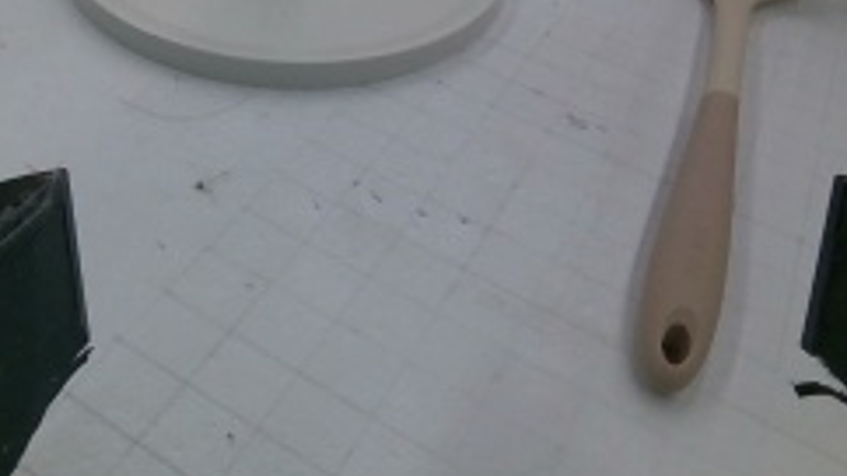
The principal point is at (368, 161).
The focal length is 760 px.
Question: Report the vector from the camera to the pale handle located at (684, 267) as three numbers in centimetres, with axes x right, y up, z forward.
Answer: 9.7, -3.3, 23.4

